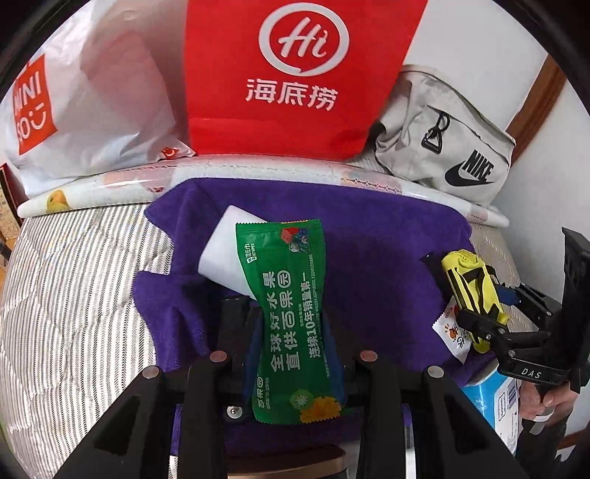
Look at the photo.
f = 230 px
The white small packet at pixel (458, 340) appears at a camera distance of 18.5 centimetres.
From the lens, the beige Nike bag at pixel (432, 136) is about 23.4 centimetres away.
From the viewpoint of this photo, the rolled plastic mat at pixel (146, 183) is 17.3 centimetres away.
